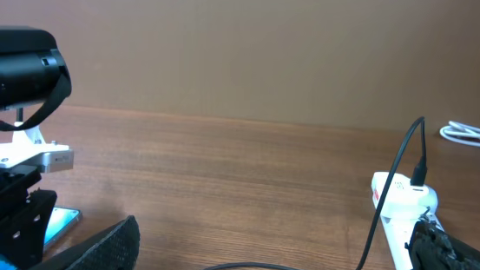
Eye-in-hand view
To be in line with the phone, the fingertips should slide 25 centimeters to the left.
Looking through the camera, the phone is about 33 centimeters away.
